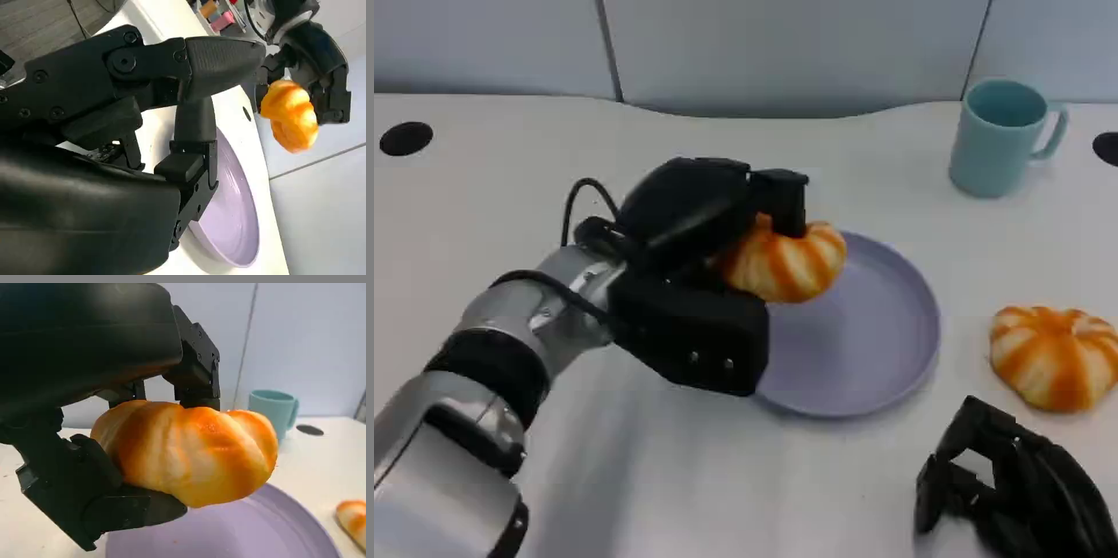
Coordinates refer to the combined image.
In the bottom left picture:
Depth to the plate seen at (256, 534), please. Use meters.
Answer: roughly 0.232m
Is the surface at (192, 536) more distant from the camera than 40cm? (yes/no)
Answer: no
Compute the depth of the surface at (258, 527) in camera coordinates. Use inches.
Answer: roughly 9.5in
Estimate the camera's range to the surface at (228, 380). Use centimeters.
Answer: roughly 46.5cm
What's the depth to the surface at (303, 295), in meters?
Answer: roughly 0.396m
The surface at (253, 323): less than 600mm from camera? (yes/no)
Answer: yes
